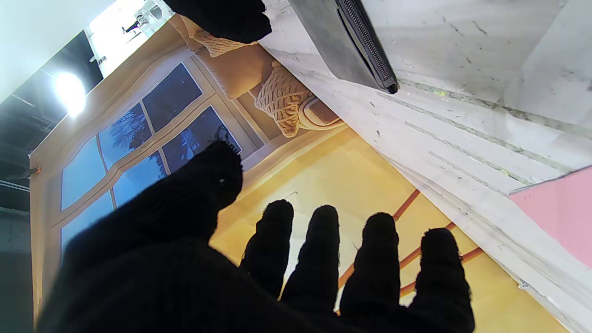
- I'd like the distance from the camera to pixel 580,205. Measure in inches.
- 7.9 inches.
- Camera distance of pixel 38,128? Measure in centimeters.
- 270.9 centimeters.
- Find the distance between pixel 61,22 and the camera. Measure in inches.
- 34.2 inches.
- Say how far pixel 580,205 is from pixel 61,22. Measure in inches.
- 53.5 inches.
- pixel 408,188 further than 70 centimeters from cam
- No.
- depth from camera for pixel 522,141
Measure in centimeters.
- 20.9 centimeters.
